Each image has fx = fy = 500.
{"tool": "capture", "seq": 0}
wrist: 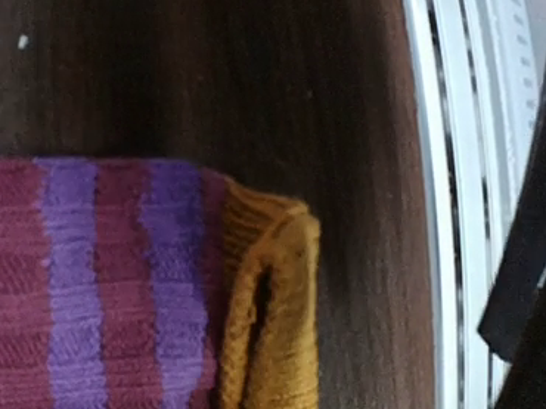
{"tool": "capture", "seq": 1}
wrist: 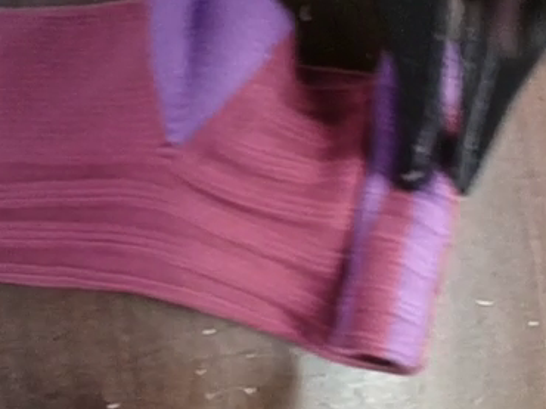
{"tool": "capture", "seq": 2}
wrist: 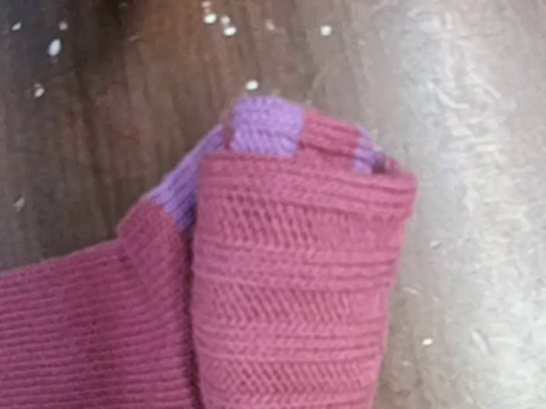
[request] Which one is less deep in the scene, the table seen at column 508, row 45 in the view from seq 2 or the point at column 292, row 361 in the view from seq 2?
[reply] The point at column 292, row 361 in the view from seq 2 is closer to the camera.
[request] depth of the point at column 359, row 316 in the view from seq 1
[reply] It's roughly 4.5 inches from the lens.
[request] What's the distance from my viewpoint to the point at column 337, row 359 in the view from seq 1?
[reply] 5.1 inches from the camera.
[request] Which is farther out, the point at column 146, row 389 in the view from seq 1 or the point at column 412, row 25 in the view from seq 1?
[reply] The point at column 146, row 389 in the view from seq 1 is the more distant one.
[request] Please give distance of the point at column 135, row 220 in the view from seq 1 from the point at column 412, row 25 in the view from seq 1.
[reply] Estimated: 3.2 inches.
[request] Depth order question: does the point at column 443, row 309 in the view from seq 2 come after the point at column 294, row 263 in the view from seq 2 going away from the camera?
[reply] Yes.
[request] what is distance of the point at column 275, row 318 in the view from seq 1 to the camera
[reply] Around 5.0 inches.
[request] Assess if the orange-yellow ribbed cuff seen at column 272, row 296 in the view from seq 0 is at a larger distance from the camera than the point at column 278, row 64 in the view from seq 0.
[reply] No.
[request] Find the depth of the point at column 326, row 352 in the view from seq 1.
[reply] The point at column 326, row 352 in the view from seq 1 sits about 5.0 inches away.
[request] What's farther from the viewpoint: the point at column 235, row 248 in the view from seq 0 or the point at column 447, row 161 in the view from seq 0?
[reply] It would be the point at column 447, row 161 in the view from seq 0.
